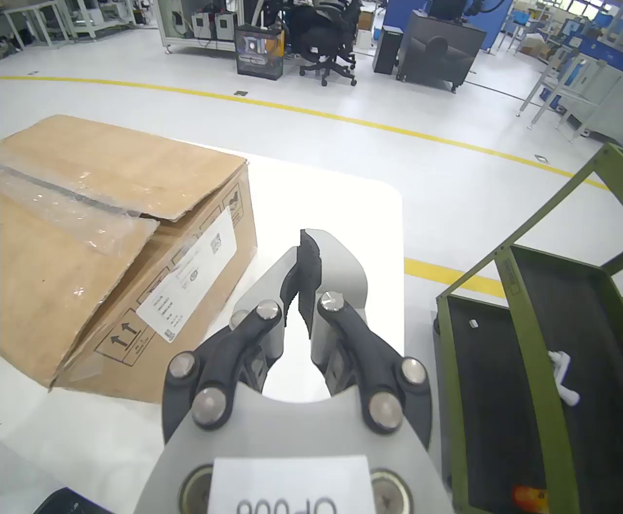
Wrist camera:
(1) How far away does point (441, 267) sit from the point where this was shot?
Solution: 45 inches
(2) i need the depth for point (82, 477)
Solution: 8 inches
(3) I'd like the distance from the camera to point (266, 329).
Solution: 3 inches
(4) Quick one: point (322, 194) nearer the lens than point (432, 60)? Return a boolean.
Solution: true
